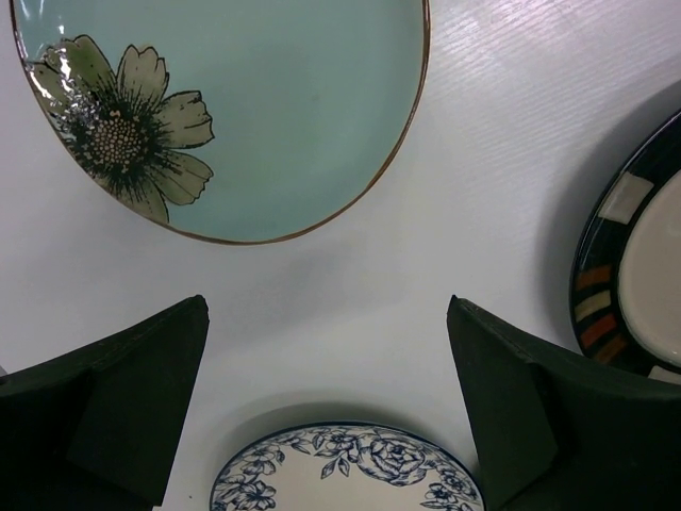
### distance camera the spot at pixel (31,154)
24.3 centimeters

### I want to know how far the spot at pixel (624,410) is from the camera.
5.7 centimeters

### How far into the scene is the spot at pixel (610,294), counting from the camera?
24.6 centimeters

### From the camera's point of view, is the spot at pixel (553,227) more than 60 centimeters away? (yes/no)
No

